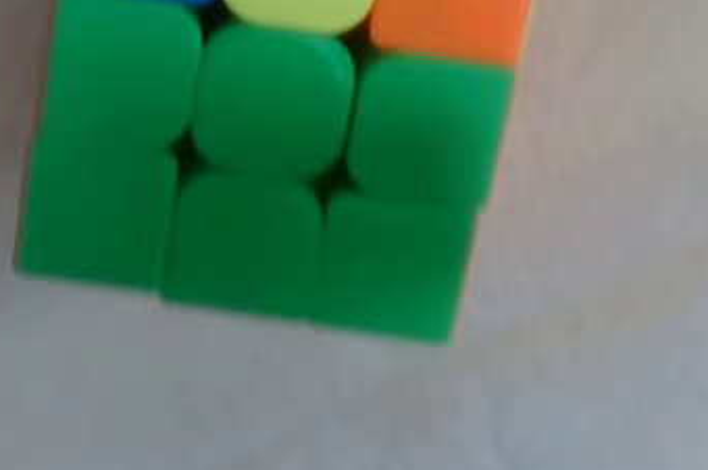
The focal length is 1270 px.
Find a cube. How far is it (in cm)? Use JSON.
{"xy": [275, 98], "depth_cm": 13.8}
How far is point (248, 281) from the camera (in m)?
0.142
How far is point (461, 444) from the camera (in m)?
0.219
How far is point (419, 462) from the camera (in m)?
0.220
